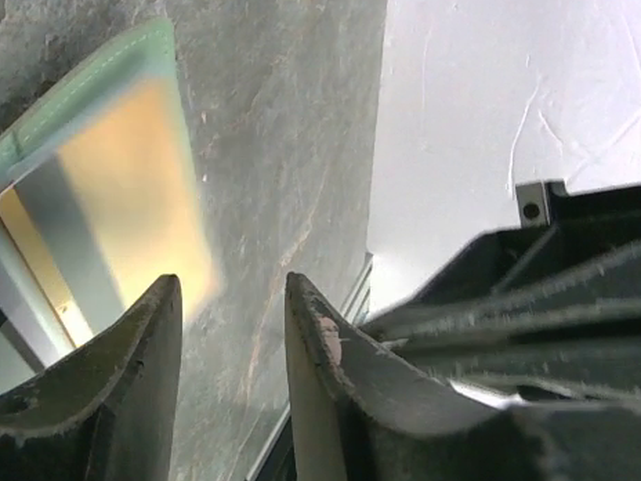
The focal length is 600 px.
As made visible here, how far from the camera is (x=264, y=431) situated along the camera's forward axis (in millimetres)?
379

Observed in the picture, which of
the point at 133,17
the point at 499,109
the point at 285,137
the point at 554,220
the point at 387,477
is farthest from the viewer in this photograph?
the point at 499,109

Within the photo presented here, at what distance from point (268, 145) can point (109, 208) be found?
151mm

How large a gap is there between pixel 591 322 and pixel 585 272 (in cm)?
1.3

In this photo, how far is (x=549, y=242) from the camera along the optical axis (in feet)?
0.635

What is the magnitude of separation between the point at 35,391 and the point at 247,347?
0.247m

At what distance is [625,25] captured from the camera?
1.824 ft

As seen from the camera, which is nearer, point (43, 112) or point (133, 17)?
point (43, 112)

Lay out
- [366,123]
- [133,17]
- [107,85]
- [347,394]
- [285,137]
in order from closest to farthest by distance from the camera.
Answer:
1. [347,394]
2. [107,85]
3. [133,17]
4. [285,137]
5. [366,123]

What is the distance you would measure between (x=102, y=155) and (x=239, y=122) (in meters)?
0.117

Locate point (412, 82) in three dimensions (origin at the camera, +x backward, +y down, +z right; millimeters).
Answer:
(-617, -161, 91)

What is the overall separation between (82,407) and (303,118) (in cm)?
30.1

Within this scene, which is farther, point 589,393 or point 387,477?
point 589,393

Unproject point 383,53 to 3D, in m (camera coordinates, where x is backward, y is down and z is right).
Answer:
(-0.606, -0.189, 0.061)

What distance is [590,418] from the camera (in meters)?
0.036

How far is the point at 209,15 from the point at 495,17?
435 millimetres

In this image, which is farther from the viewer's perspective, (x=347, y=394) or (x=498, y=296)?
(x=498, y=296)

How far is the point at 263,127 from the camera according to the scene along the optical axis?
291mm

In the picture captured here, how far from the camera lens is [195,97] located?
215 mm

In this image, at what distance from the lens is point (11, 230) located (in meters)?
0.124

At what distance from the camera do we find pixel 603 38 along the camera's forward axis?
22.21 inches

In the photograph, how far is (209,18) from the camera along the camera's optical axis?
217mm

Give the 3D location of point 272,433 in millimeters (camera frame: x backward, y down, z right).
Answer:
(-394, 125, -32)
